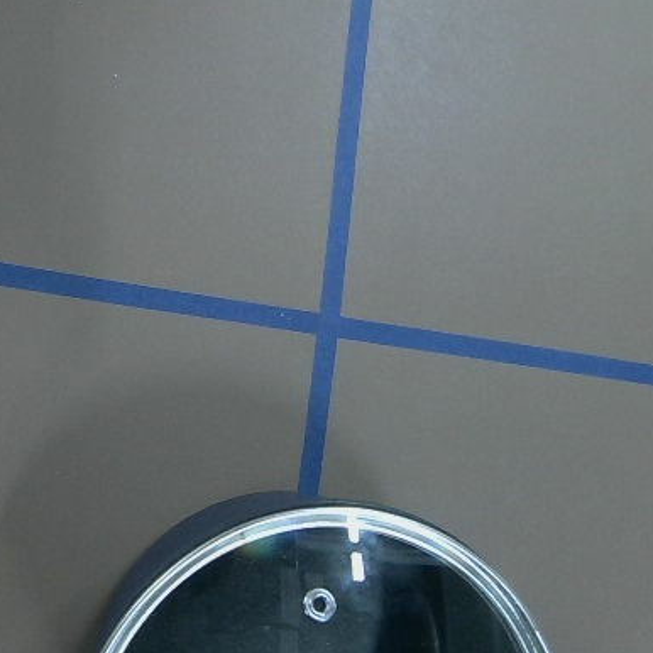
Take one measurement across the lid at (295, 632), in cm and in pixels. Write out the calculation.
Real span ≈ 15.2 cm
Endpoints: (110, 632), (537, 632)
Span in the image = 537 - 110 = 427 px
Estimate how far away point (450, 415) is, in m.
0.372
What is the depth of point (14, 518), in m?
0.338
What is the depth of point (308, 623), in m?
0.347
